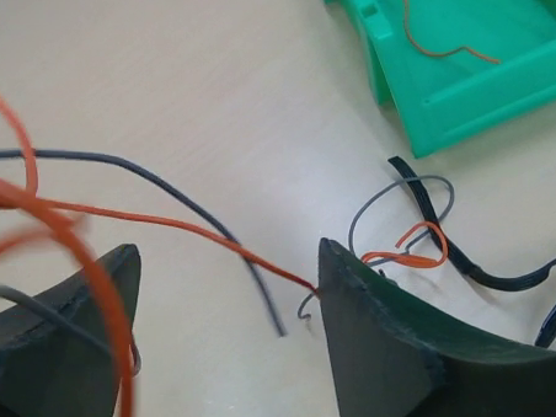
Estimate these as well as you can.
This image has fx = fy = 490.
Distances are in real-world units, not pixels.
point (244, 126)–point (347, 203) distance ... 0.089 metres
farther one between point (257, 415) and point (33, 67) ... point (33, 67)
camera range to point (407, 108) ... 0.237 metres
